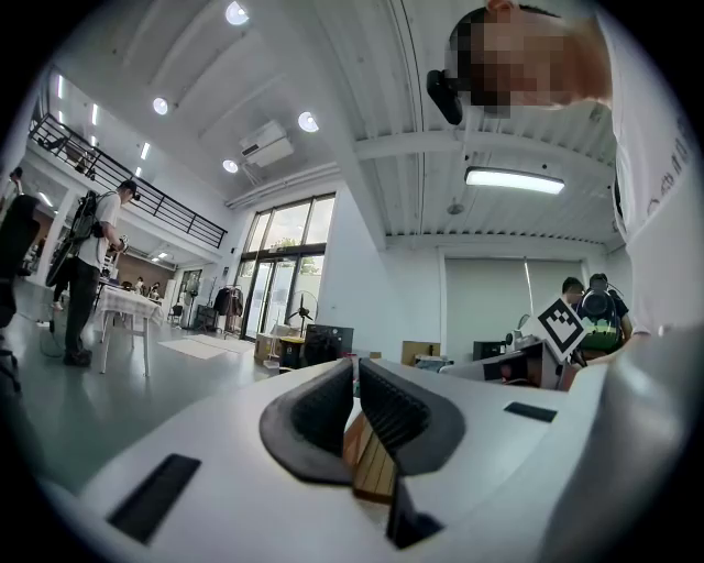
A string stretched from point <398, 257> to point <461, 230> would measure 1.21 m.
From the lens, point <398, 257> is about 2.93 m away.
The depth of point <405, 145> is 1.20 m.
